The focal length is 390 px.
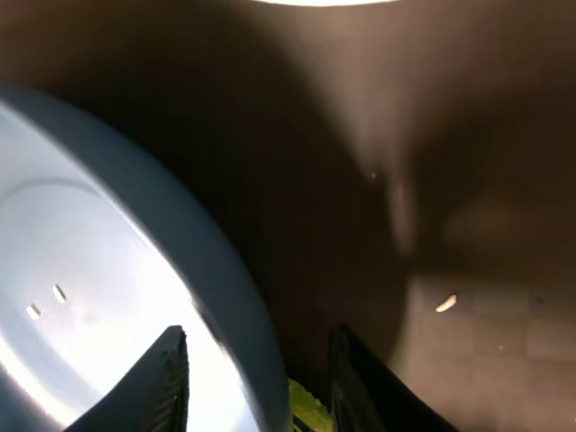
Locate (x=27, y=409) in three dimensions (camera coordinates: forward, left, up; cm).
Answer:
(16.5, 11.6, -8.6)

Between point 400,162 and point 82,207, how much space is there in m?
0.100

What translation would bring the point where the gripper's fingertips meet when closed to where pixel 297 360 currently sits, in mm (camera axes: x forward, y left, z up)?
(36, -9, -14)

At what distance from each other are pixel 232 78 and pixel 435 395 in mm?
110

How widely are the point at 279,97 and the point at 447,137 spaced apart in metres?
0.043

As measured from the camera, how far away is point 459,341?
0.364ft

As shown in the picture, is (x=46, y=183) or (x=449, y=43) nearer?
(x=449, y=43)

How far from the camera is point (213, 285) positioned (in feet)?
0.264

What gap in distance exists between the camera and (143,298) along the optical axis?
0.425ft

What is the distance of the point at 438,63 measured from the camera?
89 millimetres

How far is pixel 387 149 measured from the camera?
0.099 metres

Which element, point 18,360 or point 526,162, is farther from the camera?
point 18,360

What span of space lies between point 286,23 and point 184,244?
0.060 metres

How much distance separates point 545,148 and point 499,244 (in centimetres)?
2.4

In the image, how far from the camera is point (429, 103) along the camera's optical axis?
0.304 ft

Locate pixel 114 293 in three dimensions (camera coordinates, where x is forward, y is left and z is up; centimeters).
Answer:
(13.3, 6.1, -2.7)

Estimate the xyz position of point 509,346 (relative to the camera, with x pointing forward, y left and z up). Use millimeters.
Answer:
(107, -59, -35)

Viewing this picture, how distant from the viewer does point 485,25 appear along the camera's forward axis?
84 mm

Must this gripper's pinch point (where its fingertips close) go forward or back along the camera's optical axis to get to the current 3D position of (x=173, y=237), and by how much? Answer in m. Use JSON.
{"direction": "back", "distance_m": 0.018}

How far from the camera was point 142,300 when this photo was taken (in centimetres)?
13.0

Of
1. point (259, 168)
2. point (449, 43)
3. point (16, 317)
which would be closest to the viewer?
point (449, 43)

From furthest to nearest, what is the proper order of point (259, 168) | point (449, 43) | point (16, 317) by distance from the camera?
1. point (16, 317)
2. point (259, 168)
3. point (449, 43)

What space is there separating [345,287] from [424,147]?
46mm

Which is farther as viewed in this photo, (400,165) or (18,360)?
(18,360)

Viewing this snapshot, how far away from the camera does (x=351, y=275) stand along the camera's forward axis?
0.114m

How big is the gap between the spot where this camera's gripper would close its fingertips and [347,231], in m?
0.041

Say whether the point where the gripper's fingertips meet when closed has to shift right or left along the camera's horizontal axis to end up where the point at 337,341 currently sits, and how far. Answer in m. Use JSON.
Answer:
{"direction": "right", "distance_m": 0.017}
